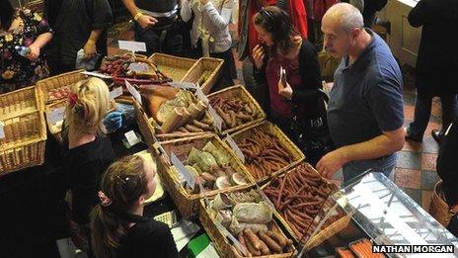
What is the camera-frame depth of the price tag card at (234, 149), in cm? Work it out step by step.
Edges: (226, 135), (244, 161)
Actual span parallel to the image plane: about 23.7 cm
Span in the image = sqrt((244 - 226)^2 + (161 - 135)^2) = 32 px
Focal length: about 480 px
Distance = focal length * actual span / span in the image = 480 * 23.7 / 32 = 355.5 cm
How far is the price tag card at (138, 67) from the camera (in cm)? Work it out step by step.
Edges: (128, 67), (148, 66)
Actual span parallel to the image plane: about 18.1 cm
Span in the image = sqrt((148 - 128)^2 + (67 - 66)^2) = 20 px
Distance = focal length * actual span / span in the image = 480 * 18.1 / 20 = 434.4 cm
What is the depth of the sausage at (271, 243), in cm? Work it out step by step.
Edges: (258, 232), (282, 252)
Actual span parallel to the image plane: about 18.2 cm
Span in the image = sqrt((282 - 258)^2 + (252 - 232)^2) = 31 px
Distance = focal length * actual span / span in the image = 480 * 18.2 / 31 = 281.8 cm
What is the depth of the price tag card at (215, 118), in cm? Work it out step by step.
Edges: (209, 104), (221, 131)
Actual span parallel to the image plane: about 23.3 cm
Span in the image = sqrt((221 - 209)^2 + (131 - 104)^2) = 30 px
Distance = focal length * actual span / span in the image = 480 * 23.3 / 30 = 372.8 cm
